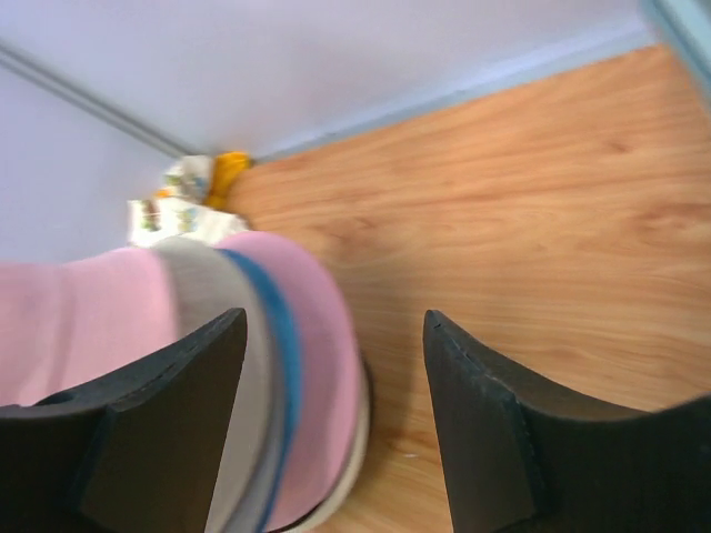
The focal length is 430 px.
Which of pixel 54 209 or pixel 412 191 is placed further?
pixel 54 209

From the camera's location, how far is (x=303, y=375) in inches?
10.96

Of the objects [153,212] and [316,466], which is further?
[153,212]

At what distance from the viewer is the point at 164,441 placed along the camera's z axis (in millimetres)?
85

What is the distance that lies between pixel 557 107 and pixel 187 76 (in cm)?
49.2

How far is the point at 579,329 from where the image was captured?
0.30 m

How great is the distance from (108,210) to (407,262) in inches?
23.91

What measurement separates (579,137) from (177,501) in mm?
372

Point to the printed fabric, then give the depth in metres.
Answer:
(183,204), 0.721 metres

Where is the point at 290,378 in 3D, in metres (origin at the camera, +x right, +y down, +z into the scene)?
(-0.038, 0.071, 0.269)

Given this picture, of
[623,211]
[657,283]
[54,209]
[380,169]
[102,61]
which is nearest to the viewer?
[657,283]

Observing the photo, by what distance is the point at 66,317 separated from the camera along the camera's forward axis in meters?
0.21

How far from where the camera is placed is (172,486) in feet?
0.29

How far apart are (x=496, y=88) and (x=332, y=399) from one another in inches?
13.53

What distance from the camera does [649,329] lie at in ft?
0.88

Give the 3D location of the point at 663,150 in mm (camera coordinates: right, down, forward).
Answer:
(218, -79, 299)

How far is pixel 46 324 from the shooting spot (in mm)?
209

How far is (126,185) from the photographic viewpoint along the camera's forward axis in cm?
79.1

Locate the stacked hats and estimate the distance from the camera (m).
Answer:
(283, 389), 0.261 m
